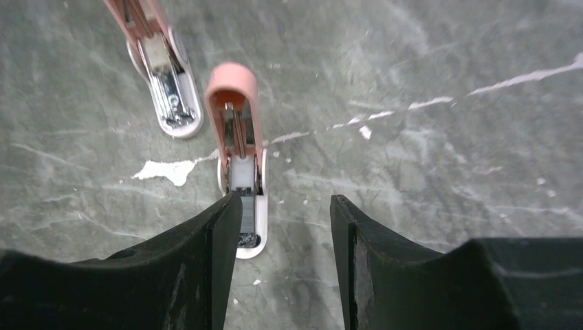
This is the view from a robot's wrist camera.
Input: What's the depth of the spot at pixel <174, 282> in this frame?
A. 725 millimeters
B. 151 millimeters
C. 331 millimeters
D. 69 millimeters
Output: D.
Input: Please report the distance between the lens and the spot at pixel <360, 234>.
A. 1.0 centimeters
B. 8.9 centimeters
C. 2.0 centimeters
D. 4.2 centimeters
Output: B.
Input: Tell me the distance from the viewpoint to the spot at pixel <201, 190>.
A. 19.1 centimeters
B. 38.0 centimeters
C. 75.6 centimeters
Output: A.
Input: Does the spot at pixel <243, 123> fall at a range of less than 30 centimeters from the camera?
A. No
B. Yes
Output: B.
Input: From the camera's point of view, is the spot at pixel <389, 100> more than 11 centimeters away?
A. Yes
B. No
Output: A.
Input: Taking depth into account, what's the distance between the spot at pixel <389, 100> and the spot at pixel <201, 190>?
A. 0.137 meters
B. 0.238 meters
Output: A.
